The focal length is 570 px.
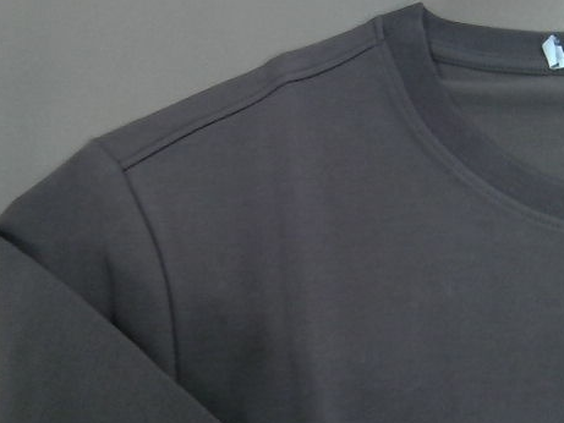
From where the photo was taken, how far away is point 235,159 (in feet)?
0.765

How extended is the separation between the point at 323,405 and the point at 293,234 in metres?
0.065

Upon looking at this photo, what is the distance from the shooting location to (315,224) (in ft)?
0.744

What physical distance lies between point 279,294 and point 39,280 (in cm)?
8.9

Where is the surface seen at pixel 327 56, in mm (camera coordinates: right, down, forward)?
(20, -68, 252)

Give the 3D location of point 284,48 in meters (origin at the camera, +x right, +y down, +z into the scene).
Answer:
(0.001, -0.072, 0.253)

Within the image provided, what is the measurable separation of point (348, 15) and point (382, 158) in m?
0.072

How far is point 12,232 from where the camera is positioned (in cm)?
21.5

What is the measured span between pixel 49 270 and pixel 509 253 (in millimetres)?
180

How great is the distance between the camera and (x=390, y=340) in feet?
0.704

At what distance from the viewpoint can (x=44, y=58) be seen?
0.792ft

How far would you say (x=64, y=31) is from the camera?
0.246 meters

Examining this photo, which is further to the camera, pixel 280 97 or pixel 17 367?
pixel 280 97

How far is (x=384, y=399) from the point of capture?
207 millimetres

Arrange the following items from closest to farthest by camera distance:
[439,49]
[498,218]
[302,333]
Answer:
[302,333], [498,218], [439,49]

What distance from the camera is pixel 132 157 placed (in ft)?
0.753

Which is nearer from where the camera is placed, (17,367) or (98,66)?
(17,367)

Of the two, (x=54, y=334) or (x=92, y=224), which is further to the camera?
(x=92, y=224)

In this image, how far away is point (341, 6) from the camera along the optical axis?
26.3 cm

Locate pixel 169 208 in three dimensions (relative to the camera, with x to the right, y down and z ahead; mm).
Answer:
(-44, -1, 224)

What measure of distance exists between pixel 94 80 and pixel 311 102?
0.092 metres

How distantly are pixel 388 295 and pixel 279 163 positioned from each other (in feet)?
0.225

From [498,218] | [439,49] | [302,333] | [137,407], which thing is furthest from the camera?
[439,49]
